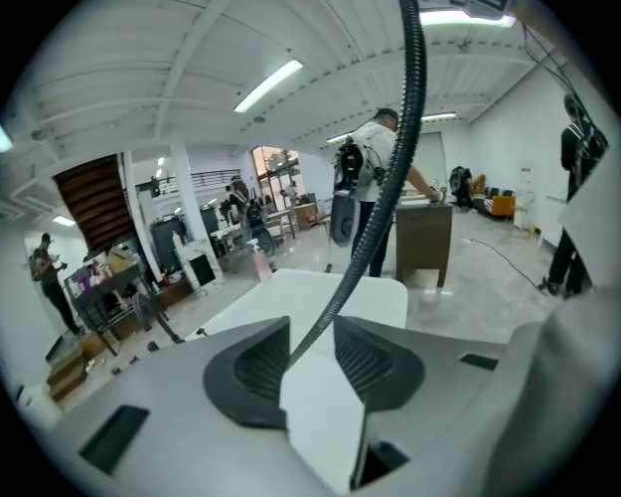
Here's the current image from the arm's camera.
Guess how far point (240, 318) is from the lens. Measure in metres.
0.61
From point (175, 261), how far is point (420, 285) in metres?
3.42
distance from camera to point (183, 159) in metres?
1.83
From where this photo was taken, how far away is point (175, 261) in metres?
2.00
distance from point (441, 273) to point (171, 233) in metres?
3.62
Distance of point (418, 306) from the lens in metres?
1.06
depth check: point (171, 233) beyond point (441, 273)? (Y/N)
Y
What's the depth to point (420, 285) in metres?
1.26
